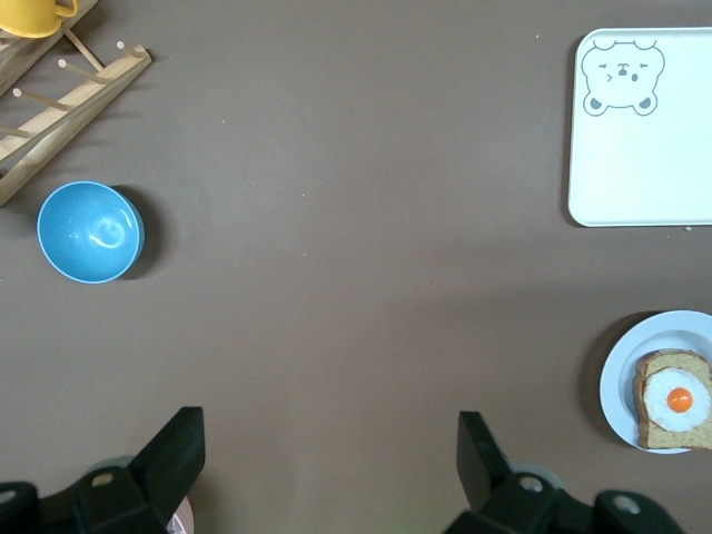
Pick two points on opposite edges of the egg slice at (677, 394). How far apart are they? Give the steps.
Real size ≈ 8.9 cm
Edge pixels: (677, 368), (677, 431)
Apparent size = 431 − 368 = 63 px
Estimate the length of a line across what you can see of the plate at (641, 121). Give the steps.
Real size ≈ 26.8 cm
Edge pixels: (640, 29), (640, 225)
Apparent size = 225 − 29 = 196 px
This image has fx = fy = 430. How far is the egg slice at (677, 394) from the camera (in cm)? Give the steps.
Depth = focal length × real size ÷ apparent size = 430 × 8.9 ÷ 63 = 60.7 cm
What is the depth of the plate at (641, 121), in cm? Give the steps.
Depth = focal length × real size ÷ apparent size = 430 × 26.8 ÷ 196 = 58.8 cm
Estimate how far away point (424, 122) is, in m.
0.603
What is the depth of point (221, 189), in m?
0.611
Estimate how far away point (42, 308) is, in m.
0.631
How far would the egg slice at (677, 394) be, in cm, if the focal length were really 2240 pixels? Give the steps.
Depth = focal length × real size ÷ apparent size = 2240 × 8.9 ÷ 63 = 316.4 cm
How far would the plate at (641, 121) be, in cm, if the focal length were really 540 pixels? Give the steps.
Depth = focal length × real size ÷ apparent size = 540 × 26.8 ÷ 196 = 73.8 cm
